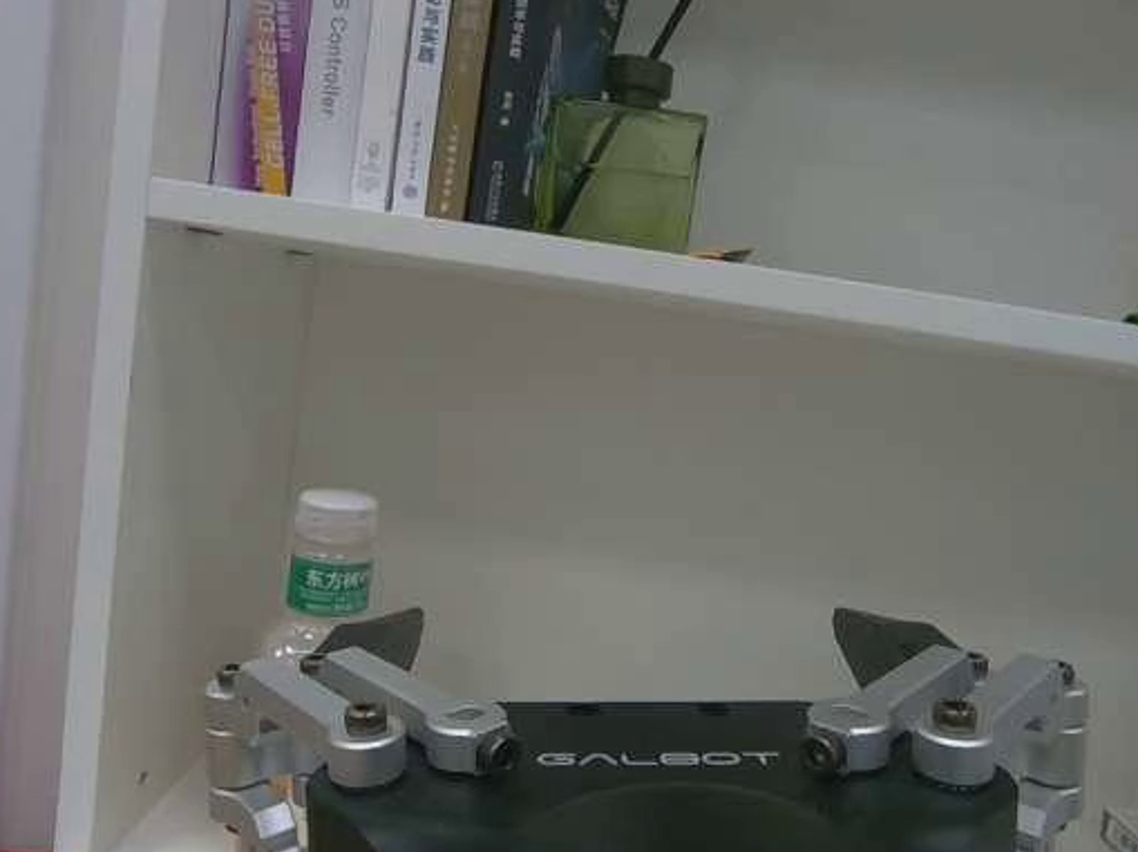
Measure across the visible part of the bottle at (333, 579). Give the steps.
Actual size: about 4.0 cm
Endpoints: (288, 568), (371, 588)
Size in pixels = sqrt((371 - 288)^2 + (588 - 568)^2) = 85 px
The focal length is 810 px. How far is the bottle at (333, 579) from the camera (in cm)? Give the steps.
Depth = focal length * actual size / size in pixels = 810 * 4.0 / 85 = 38.1 cm
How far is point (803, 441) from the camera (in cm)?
56.1
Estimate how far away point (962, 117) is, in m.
0.54
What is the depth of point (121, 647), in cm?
38.0
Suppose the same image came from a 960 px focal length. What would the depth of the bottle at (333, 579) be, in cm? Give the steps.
Depth = focal length * actual size / size in pixels = 960 * 4.0 / 85 = 45.2 cm
